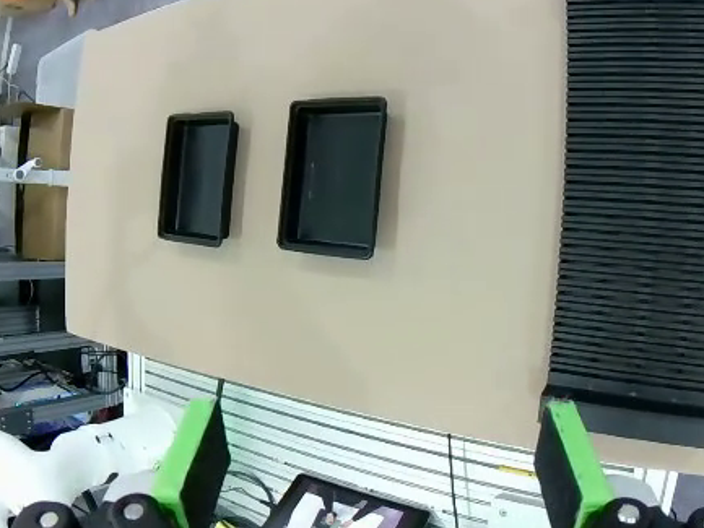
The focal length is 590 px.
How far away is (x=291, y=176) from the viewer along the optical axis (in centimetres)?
72.6

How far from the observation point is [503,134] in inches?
23.75

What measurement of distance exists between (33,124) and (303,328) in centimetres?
202.4

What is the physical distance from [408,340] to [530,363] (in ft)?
0.483

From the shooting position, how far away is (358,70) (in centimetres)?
69.8

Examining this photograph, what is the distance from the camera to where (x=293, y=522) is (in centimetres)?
84.8

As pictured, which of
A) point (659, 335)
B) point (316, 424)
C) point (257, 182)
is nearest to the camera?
point (659, 335)

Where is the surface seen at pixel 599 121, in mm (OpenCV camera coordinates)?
(244, -142, 529)

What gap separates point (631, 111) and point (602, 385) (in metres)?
0.273

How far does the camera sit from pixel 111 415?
239.5 centimetres

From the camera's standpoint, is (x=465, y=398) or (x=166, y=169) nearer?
(x=465, y=398)

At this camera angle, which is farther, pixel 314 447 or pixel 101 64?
pixel 101 64

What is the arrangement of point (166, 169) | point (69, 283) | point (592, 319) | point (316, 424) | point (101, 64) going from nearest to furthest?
point (592, 319) < point (166, 169) < point (316, 424) < point (101, 64) < point (69, 283)

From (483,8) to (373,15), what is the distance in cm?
14.8

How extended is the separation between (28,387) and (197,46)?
1.856m

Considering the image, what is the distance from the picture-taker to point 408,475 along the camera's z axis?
82.8cm

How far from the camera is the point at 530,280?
1.946 feet

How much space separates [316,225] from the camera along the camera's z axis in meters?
0.735

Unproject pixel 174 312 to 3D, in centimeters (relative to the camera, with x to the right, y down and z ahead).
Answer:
(-28.0, 7.7, 88.9)

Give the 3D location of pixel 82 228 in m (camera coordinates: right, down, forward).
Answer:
(-0.517, -0.067, 1.033)

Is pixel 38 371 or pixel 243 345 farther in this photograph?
pixel 38 371

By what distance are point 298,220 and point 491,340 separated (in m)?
0.290

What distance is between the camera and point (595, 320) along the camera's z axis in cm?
53.7
